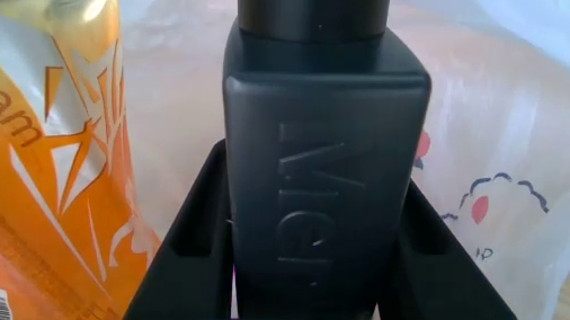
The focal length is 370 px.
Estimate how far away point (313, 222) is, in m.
0.07
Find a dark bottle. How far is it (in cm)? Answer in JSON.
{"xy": [326, 80], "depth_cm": 5.9}
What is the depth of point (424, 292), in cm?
7.1
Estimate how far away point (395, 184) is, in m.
0.07
